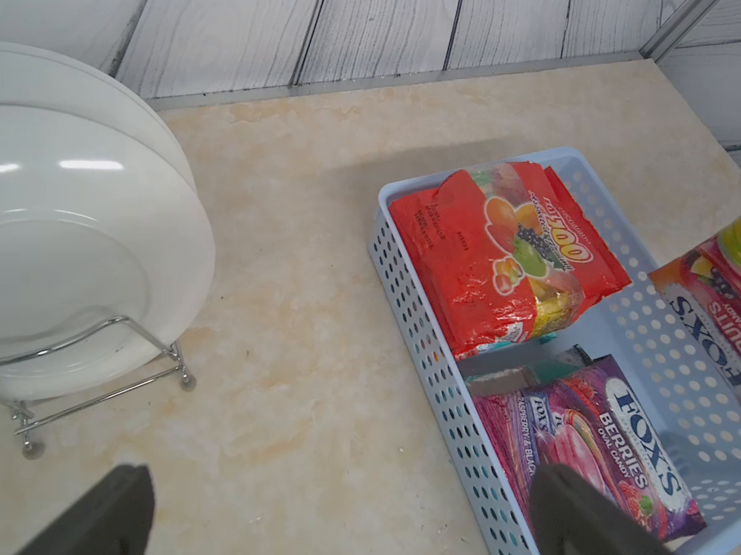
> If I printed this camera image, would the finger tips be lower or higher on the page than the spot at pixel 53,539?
In the camera image, the finger tips appear higher than the spot at pixel 53,539.
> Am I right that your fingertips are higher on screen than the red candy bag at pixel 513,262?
Nope.
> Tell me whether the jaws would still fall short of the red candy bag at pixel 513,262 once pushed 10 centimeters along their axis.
yep
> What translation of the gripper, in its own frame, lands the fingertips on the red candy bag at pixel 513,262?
Go 5.7 inches right, 2.8 inches down and 8.7 inches forward.
